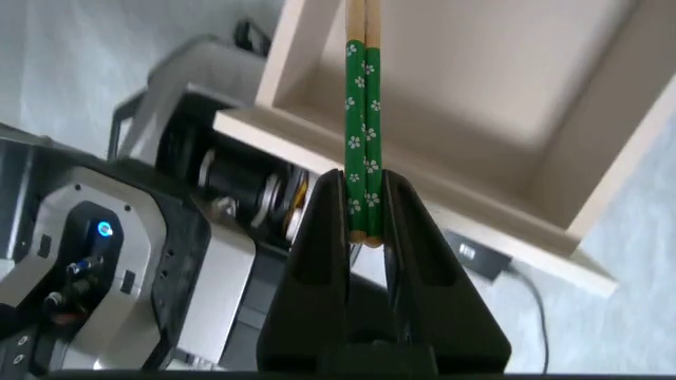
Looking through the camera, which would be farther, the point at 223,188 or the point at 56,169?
the point at 223,188

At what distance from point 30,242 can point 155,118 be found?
0.37 meters

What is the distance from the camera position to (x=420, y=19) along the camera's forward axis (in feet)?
1.49

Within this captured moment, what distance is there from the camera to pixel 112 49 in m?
0.90

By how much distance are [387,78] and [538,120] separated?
20.6 cm

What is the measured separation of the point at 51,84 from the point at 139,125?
21.20 inches

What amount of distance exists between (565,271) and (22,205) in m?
0.54

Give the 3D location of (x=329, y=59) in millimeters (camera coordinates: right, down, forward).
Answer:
(-11, -172, 462)

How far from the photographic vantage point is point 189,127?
2.253 ft

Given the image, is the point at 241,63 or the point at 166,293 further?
the point at 241,63

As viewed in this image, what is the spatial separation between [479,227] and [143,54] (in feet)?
3.05

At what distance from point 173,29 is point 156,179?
64.1 cm

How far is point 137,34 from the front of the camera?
867mm

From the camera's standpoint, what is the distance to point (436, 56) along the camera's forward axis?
0.46 meters

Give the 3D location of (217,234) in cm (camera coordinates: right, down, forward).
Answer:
(-11.3, 4.5, 32.6)

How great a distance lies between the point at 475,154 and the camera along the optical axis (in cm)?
47.6

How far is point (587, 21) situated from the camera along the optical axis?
0.42m

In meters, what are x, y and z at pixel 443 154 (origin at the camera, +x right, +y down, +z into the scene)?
(0.148, -0.046, 0.482)

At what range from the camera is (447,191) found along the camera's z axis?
352 millimetres

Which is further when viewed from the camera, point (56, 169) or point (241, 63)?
point (241, 63)

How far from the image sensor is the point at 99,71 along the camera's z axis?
3.034 feet
